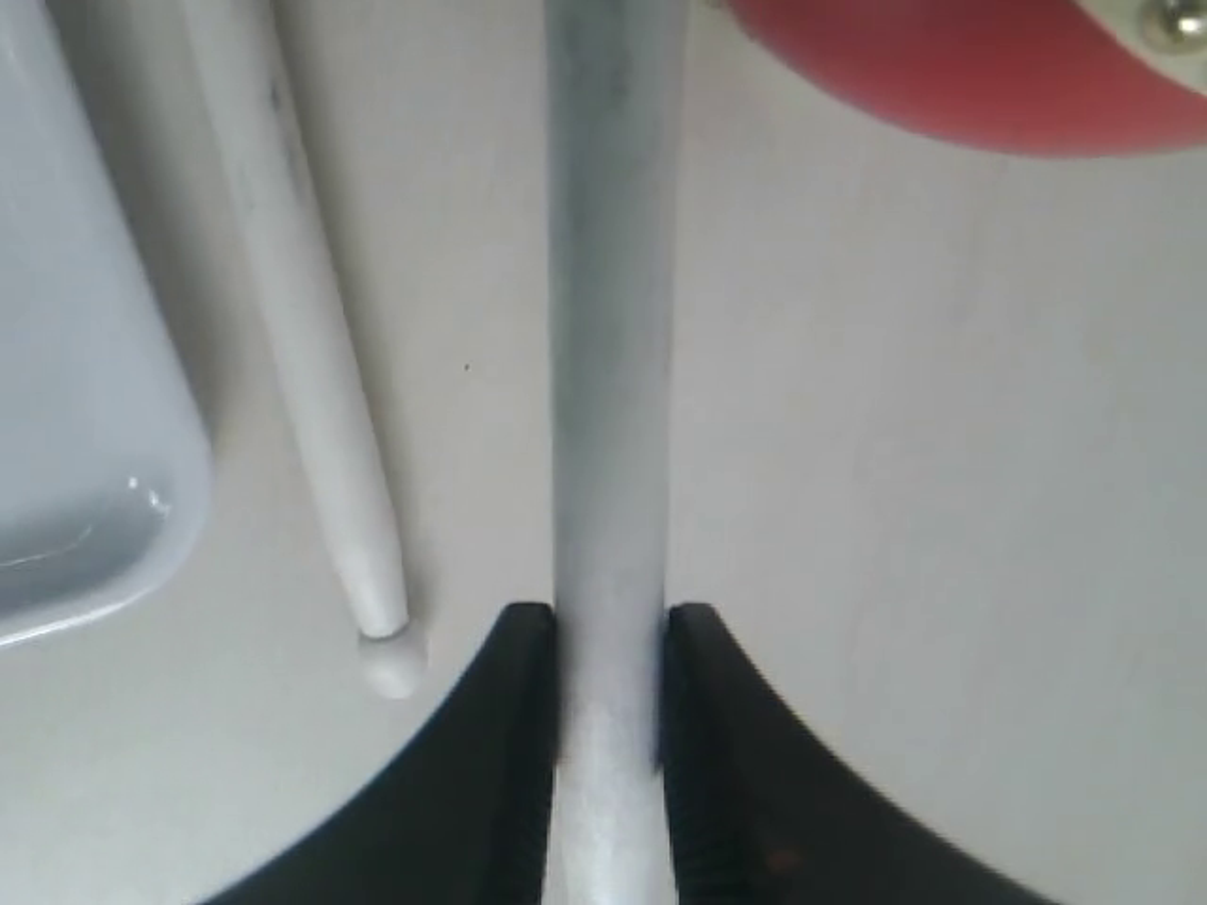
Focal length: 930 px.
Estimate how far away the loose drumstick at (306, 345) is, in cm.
16.5
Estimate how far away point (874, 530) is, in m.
0.233
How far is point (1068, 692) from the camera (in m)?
0.272
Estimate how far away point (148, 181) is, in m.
0.163
